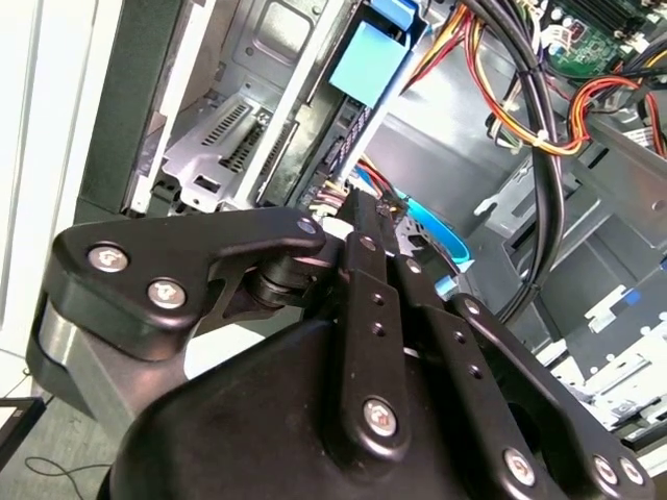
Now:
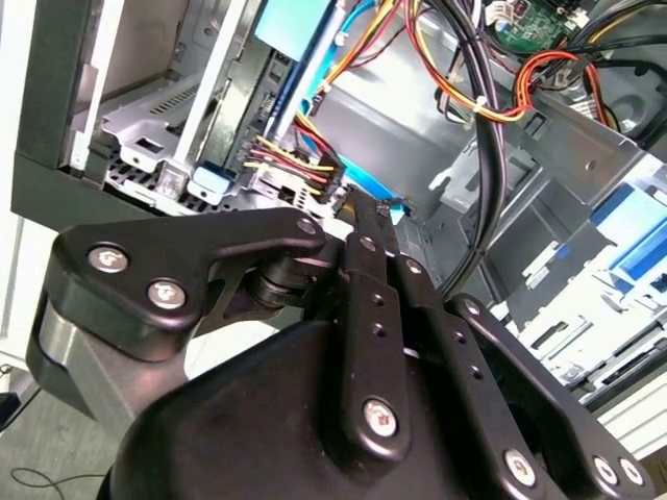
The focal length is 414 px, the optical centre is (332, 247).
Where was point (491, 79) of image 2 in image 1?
[551, 111]
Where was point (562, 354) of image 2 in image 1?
[615, 390]
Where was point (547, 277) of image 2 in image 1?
[614, 323]
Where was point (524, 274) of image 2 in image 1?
[587, 316]
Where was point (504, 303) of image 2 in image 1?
[562, 341]
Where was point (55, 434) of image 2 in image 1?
[69, 426]
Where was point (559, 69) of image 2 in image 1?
[612, 93]
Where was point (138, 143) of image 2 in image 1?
[196, 182]
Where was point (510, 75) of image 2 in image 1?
[564, 101]
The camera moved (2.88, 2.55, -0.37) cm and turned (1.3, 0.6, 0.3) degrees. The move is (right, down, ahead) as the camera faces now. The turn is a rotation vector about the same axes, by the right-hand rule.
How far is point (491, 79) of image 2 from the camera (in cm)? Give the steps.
Match in image 1: (551, 111)
Lens distortion: small
With the camera's turn undone = (551, 111) rotated by (-1.3, -0.6, -0.3) degrees = (543, 121)
Parallax in x = 543 - 491 = 52 px
Pixels from centre = 543 - 332 = 211 px
Depth = (focal length * move right - pixels from centre * move ahead) / parallax = (414 * 2.88 - 211 * (-0.37)) / 52 = (1192.32 - (-78.07)) / 52 = 1270.39 / 52 = 24.4 cm
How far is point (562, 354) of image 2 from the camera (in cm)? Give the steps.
Match in image 1: (615, 390)
Lens distortion: small
With the camera's turn undone = (615, 390) rotated by (-1.3, -0.6, -0.3) degrees = (612, 398)
Parallax in x = 612 - 562 = 50 px
Pixels from centre = 612 - 332 = 280 px
Depth = (focal length * move right - pixels from centre * move ahead) / parallax = (414 * 2.88 - 280 * (-0.37)) / 50 = (1192.32 - (-103.6)) / 50 = 1295.92 / 50 = 25.9 cm
